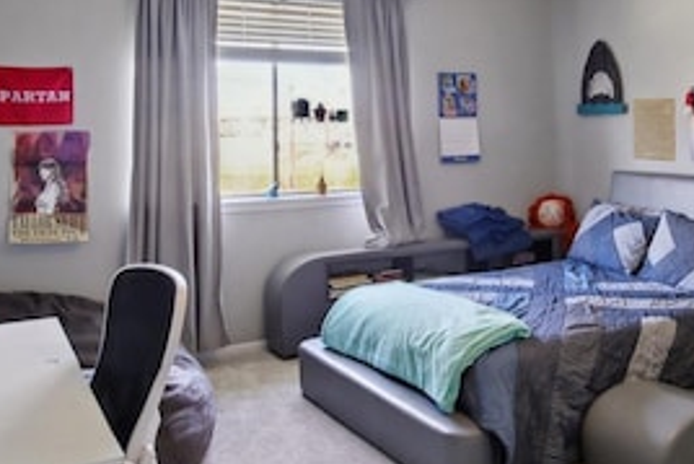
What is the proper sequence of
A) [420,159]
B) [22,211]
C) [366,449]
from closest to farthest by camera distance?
[366,449] < [22,211] < [420,159]

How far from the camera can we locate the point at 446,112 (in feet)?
17.1

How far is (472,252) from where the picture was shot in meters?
5.02

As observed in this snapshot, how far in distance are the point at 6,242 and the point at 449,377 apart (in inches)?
97.5

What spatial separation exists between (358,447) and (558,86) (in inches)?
127

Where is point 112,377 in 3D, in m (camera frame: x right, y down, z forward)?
(-0.60, 0.36, 2.30)

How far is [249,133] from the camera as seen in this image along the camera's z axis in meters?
4.83

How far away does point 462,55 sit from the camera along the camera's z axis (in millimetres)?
5249

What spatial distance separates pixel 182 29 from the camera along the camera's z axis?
174 inches

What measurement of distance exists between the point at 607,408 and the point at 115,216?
8.98 feet

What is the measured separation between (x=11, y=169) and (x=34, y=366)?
2323mm

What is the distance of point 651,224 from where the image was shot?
4.34m

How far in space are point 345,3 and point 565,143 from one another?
194 cm

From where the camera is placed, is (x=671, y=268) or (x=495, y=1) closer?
(x=671, y=268)

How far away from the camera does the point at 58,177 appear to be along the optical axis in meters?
4.33

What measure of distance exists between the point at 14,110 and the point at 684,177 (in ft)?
12.0

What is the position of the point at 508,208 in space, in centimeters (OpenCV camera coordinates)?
(115, -17, 555)

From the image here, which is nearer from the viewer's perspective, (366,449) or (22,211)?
(366,449)

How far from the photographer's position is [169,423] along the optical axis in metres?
3.19

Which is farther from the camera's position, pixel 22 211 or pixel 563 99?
pixel 563 99

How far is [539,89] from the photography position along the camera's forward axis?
18.3 feet

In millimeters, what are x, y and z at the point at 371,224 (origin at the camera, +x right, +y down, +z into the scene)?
(172, -62, 5022)

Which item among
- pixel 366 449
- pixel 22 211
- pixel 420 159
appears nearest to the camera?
pixel 366 449
